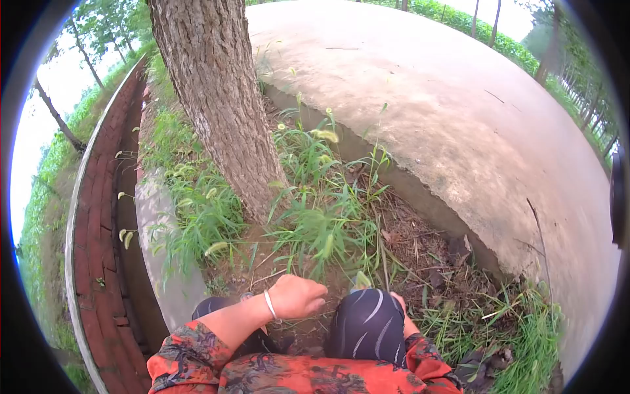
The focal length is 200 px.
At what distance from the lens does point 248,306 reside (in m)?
0.292

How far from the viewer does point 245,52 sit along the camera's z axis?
0.257 m

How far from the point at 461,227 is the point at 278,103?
3.648 feet

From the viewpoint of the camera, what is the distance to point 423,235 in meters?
0.667

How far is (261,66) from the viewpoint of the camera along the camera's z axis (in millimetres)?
1039

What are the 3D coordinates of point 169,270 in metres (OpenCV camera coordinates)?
(-0.557, 0.267, 0.560)

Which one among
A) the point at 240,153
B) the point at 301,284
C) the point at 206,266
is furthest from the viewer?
the point at 206,266

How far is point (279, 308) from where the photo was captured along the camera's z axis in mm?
301

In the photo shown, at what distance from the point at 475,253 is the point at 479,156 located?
470mm

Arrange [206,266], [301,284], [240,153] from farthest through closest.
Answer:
[206,266] > [240,153] > [301,284]

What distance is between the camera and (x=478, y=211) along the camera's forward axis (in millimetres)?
564

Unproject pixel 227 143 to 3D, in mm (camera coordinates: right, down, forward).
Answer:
(-182, -109, 362)

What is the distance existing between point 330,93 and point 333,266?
83.1 centimetres

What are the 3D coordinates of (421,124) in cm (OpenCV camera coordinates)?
(47.5, -34.2, 80.9)

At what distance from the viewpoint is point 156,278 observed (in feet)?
2.364

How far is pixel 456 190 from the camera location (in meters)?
0.618

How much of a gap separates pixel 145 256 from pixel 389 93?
1.628 meters

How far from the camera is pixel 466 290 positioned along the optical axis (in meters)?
0.504

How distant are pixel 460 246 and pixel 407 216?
9.45 inches

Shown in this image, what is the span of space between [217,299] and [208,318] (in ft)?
0.269

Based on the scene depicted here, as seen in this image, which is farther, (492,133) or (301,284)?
(492,133)
